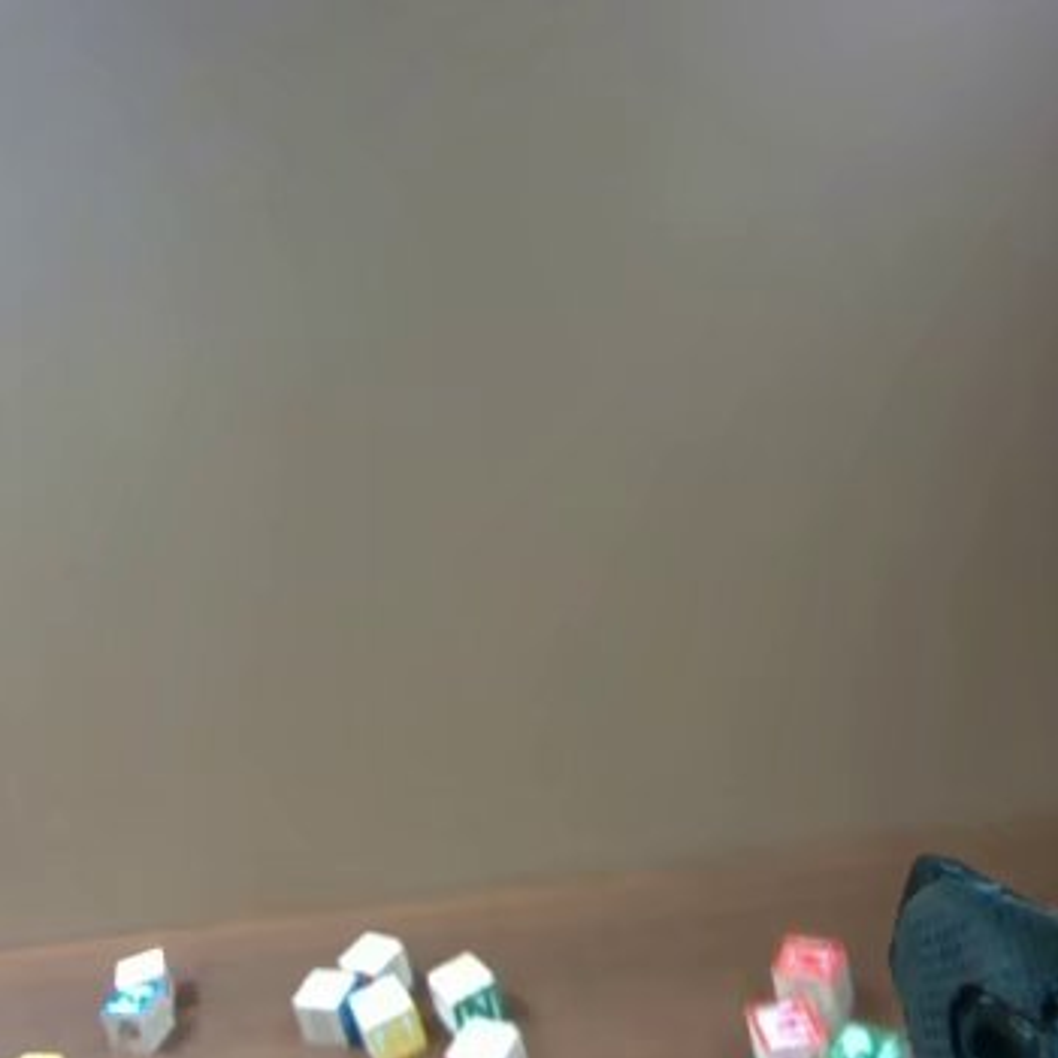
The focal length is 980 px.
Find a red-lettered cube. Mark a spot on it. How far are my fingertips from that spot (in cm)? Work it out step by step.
Where the fingertips would meet: at (420, 902), depth ≈ 9.5 cm
Red-lettered cube: at (811, 962), depth ≈ 49.9 cm
Forward = object depth - fingertip depth = 49.9 - 9.5 = 40.4 cm
Right of the fingertips ≈ 19.9 cm
Down from the fingertips ≈ 18.0 cm
Straight-line distance = sqrt(forward^2 + right^2 + down^2) = sqrt(40.4^2 + 19.9^2 + 18.0^2) = 48.5 cm
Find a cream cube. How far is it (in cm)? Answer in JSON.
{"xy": [488, 1047], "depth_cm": 49.9}
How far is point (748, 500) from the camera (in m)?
0.61
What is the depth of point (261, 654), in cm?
68.9
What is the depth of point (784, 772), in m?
0.65
